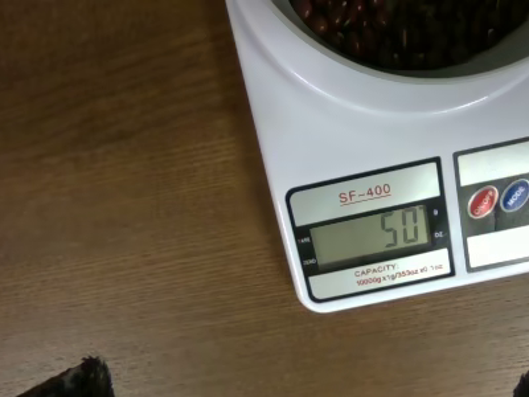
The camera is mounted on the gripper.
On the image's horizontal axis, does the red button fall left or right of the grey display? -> right
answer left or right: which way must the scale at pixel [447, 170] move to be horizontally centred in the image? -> left
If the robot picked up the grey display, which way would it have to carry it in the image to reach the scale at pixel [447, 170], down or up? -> up
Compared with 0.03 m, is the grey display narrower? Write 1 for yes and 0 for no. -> 1
